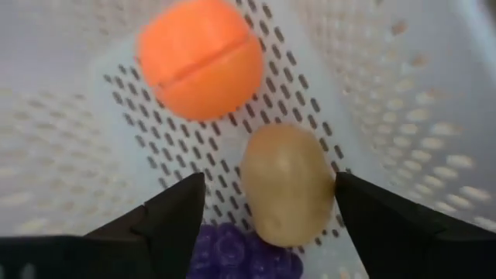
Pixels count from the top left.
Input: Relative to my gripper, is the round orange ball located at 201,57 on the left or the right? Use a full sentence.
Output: Relative to the gripper, the round orange ball located at 201,57 is on the left.
